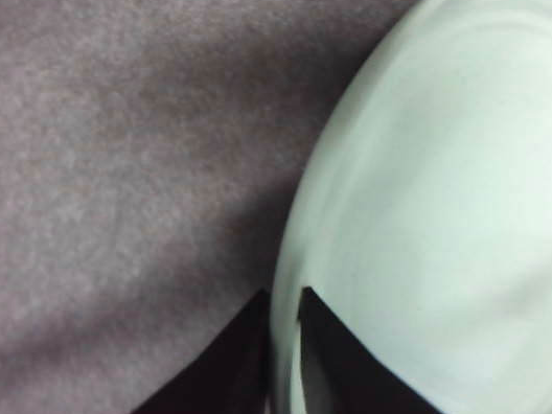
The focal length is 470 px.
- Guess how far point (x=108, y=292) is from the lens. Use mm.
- 133 mm.
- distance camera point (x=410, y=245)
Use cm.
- 14.7 cm.
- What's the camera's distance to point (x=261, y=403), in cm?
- 10.3 cm.
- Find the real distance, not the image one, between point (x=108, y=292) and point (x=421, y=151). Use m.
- 0.097 m.
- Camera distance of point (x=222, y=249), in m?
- 0.140 m.
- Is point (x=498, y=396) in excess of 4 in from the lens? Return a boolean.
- True
